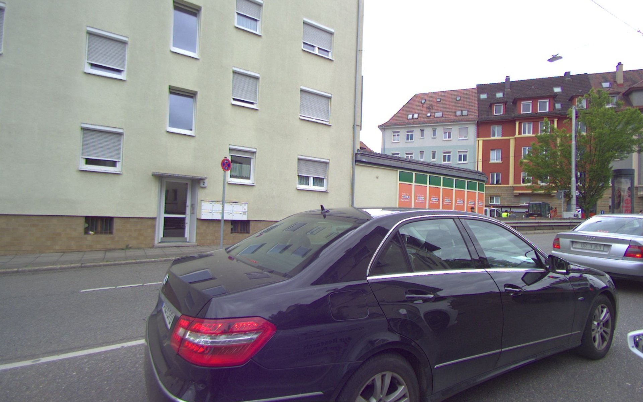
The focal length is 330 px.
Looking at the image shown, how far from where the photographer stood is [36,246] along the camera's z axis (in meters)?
9.54

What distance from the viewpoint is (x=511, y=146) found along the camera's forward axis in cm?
4659

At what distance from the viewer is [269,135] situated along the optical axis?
1340 cm

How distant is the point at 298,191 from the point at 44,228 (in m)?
8.48

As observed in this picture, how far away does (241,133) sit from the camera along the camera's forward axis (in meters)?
12.8

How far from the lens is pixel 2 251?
9107 millimetres

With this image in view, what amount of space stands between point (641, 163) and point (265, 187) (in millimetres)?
49973

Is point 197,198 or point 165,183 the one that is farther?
point 165,183

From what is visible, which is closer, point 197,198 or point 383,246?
point 383,246

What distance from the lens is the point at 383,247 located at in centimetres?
360

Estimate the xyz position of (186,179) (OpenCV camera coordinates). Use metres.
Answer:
(-5.05, -0.86, 12.09)

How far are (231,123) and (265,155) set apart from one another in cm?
174

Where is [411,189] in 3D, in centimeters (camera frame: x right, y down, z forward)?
(474, -75, 1790)

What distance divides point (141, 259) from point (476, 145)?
48857mm

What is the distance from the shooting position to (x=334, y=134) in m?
15.2

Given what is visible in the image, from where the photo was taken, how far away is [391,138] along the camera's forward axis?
53062 millimetres

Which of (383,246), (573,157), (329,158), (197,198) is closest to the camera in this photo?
(383,246)

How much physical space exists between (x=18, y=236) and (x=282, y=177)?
27.7 ft

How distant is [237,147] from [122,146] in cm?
379

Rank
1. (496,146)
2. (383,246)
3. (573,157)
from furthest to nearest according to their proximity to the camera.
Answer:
(496,146)
(573,157)
(383,246)

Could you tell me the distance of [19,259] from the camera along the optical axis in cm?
838

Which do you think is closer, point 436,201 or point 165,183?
point 165,183

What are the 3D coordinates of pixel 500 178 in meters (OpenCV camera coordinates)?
(25.26, -3.38, 47.07)
